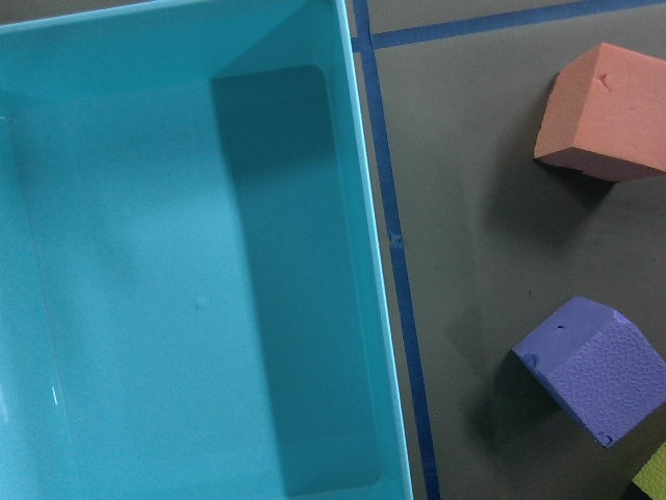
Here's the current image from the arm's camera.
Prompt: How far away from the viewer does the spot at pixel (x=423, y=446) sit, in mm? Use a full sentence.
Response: The camera is separated from the spot at pixel (x=423, y=446) by 353mm.

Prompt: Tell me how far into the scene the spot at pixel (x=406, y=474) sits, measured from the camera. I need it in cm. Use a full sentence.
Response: The z-distance from the camera to the spot at pixel (x=406, y=474) is 24.7cm.

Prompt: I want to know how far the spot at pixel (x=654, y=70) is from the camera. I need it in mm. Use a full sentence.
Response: From the viewpoint of this photo, the spot at pixel (x=654, y=70) is 276mm away.

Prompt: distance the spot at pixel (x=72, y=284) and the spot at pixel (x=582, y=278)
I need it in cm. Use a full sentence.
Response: The direct distance between the spot at pixel (x=72, y=284) and the spot at pixel (x=582, y=278) works out to 36.0cm.

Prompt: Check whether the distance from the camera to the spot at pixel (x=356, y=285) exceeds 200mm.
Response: Yep.

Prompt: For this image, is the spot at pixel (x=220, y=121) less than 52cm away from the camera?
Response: Yep.

